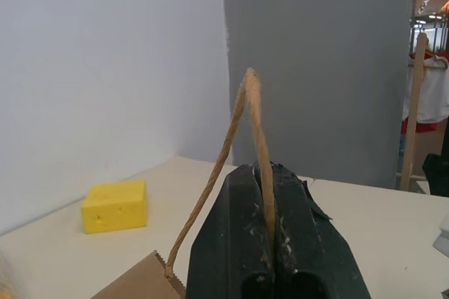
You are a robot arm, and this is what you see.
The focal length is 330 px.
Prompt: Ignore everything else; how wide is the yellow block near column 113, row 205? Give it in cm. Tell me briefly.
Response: 9.9 cm wide.

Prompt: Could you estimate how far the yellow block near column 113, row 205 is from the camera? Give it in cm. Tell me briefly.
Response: Maybe 51.8 cm.

